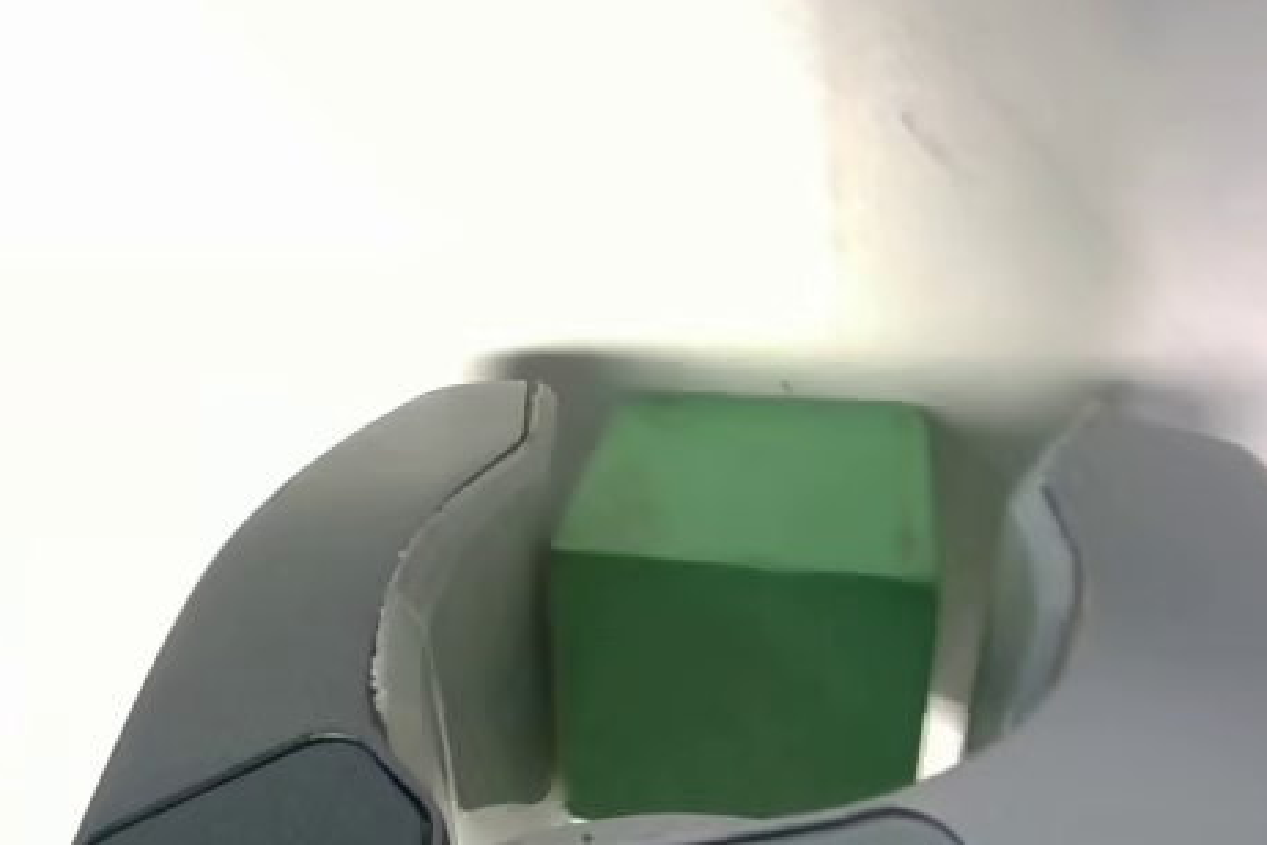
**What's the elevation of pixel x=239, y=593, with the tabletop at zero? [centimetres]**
6.6

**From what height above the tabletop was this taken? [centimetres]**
12.8

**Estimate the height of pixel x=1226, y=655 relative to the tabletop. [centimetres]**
6.5

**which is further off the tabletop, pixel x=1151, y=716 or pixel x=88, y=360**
pixel x=1151, y=716

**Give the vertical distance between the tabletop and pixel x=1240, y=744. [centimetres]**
7.3

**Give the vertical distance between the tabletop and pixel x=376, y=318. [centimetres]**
0.0

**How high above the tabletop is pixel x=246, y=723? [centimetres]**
7.9

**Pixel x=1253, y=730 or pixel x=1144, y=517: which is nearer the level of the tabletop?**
pixel x=1144, y=517

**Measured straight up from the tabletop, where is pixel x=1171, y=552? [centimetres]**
5.4

